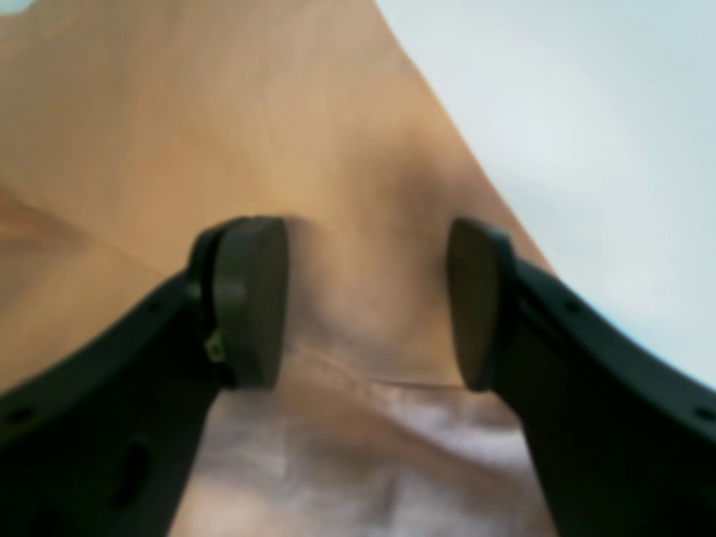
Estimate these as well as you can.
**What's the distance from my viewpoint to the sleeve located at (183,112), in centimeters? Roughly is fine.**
About 15cm.

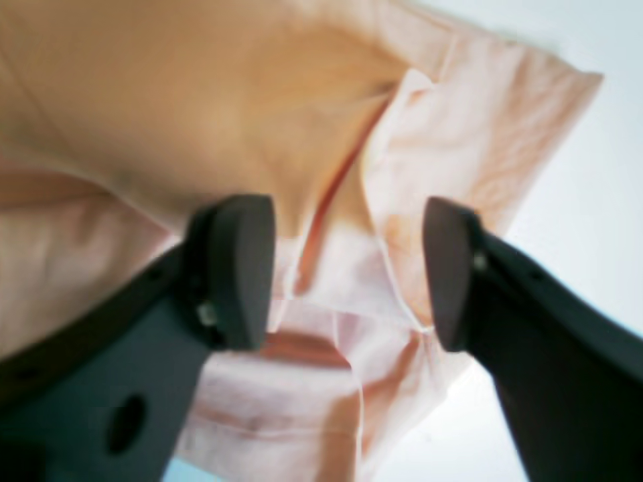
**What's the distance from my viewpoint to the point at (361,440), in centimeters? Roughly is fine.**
About 20cm.

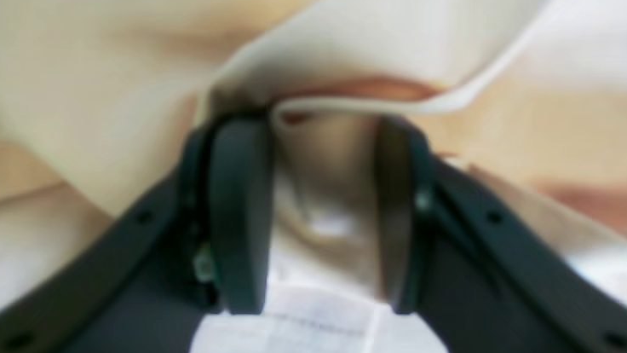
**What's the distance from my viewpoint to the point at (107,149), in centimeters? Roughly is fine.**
About 13cm.

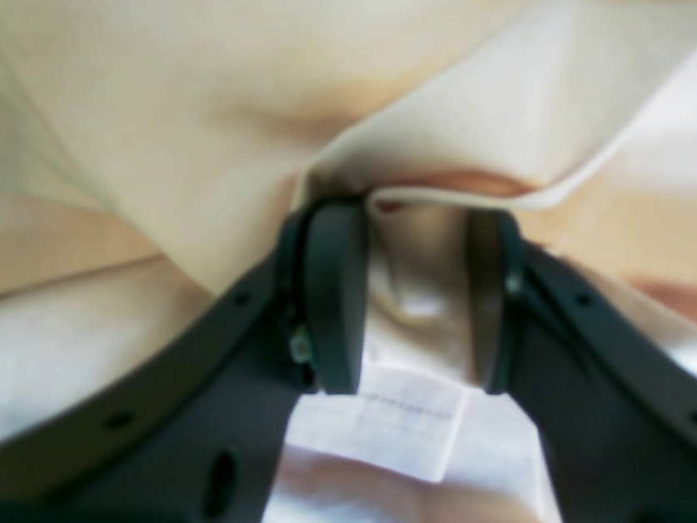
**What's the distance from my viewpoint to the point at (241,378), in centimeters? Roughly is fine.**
About 8cm.

